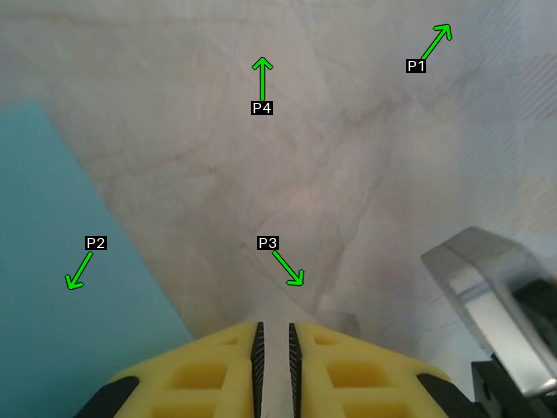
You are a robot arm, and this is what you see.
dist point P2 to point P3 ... 2.7 inches
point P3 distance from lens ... 4.6 inches
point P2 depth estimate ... 2.8 inches
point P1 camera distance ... 7.0 inches
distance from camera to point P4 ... 3.9 inches
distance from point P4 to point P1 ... 5.3 inches
